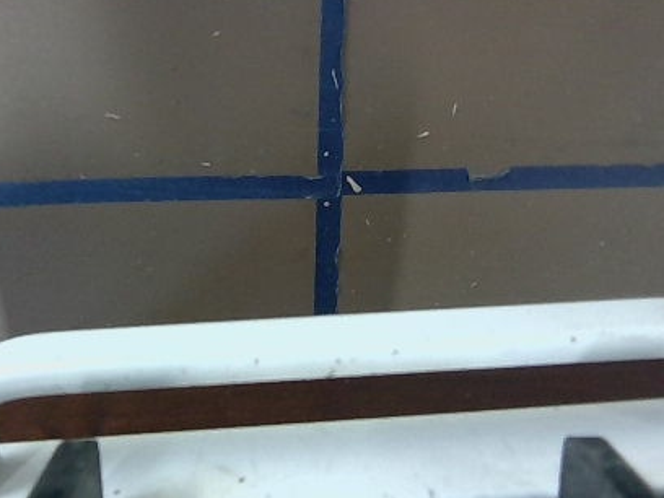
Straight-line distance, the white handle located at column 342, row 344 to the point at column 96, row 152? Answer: 170 millimetres
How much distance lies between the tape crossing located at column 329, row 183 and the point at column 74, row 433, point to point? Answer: 147 millimetres
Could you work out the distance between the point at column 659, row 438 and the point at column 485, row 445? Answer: 39 millimetres
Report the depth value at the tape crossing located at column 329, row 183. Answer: 299 millimetres
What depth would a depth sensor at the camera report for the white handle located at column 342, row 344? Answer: 150 millimetres
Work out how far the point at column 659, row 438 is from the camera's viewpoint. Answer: 178 millimetres
